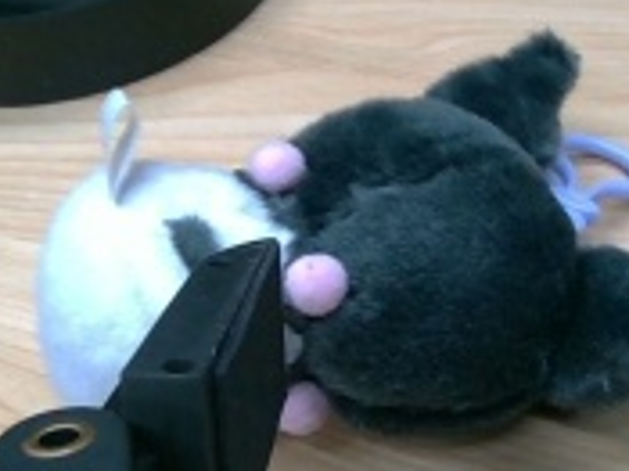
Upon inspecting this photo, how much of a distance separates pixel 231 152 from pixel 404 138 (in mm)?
94

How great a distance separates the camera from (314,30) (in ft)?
0.867

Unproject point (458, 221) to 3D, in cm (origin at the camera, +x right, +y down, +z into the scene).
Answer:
(2.4, -0.2, 12.8)

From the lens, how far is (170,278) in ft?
0.385

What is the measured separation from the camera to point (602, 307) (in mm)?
127

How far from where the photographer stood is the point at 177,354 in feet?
0.253

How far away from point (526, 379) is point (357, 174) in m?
0.047

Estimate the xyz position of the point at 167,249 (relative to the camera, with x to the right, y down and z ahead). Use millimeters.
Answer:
(-22, 2, 123)

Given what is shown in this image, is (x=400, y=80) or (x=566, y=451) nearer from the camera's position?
(x=566, y=451)

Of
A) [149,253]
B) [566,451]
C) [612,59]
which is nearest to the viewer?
[149,253]

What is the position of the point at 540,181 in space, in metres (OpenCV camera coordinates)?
(0.040, -0.009, 0.135)

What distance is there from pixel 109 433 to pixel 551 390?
9.1cm

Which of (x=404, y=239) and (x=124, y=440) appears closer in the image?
(x=124, y=440)

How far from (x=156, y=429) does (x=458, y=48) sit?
7.76 inches

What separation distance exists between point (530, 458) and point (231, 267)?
0.273 ft

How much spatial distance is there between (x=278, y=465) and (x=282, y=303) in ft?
0.200

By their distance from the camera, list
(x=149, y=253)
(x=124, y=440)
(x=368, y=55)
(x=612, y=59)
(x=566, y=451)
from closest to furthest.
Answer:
(x=124, y=440), (x=149, y=253), (x=566, y=451), (x=612, y=59), (x=368, y=55)

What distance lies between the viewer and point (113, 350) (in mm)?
116

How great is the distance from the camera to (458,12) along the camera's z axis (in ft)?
0.849

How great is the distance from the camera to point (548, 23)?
9.77 inches

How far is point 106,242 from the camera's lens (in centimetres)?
13.1

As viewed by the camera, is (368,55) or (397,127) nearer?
(397,127)

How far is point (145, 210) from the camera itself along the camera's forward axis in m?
0.135
